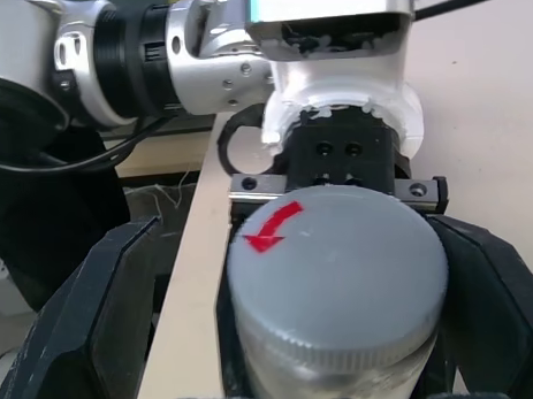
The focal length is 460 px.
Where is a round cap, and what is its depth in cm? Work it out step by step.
Pixel: (339, 269)
Opposite edges: (228, 279), (447, 279)
Span in pixels = 447 - 228 = 219 px
True span ≈ 4.7 cm
Distance from the camera = focal length × true span / span in pixels = 460 × 4.7 / 219 = 9.9 cm
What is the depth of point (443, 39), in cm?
48.2
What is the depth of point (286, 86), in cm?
18.4
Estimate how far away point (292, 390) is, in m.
0.096
